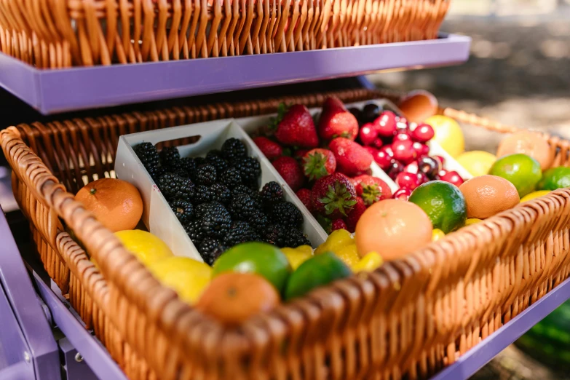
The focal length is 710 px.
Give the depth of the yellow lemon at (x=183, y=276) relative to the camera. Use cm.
59.5 cm
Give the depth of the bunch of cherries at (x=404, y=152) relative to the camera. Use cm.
92.3 cm
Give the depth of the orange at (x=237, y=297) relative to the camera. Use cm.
51.2 cm
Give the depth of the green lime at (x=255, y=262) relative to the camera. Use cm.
56.4 cm
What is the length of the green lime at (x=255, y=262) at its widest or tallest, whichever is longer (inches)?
2.3 in
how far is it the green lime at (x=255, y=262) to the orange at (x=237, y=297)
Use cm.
5.7 cm
